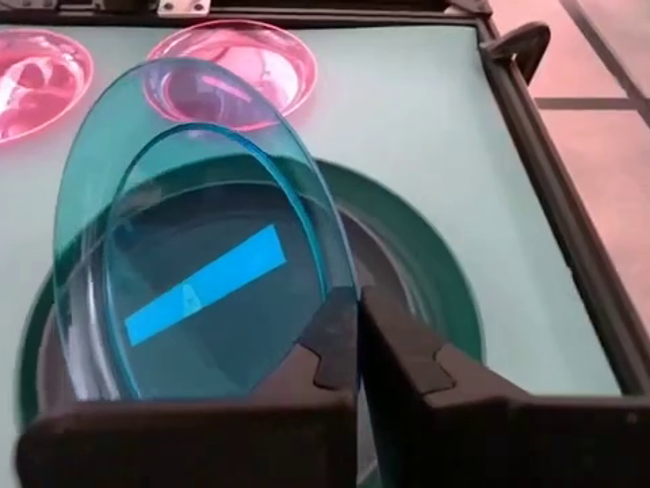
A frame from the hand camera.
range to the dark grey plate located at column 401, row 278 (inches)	10.3
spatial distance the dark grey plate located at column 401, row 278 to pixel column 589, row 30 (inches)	102.4
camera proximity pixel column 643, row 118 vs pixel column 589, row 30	pixel column 643, row 118
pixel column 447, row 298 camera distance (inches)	10.6
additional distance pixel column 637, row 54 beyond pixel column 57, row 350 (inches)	75.2
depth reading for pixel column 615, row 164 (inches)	66.0
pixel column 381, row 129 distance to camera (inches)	15.5
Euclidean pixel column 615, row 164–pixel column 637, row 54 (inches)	33.7
